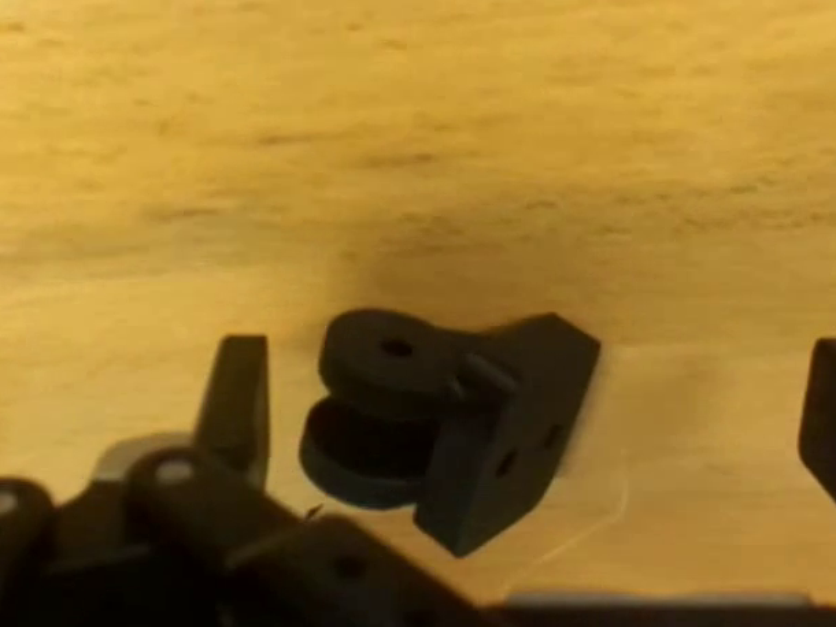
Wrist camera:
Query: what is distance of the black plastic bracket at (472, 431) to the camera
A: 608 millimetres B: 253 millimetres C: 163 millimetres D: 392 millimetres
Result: C
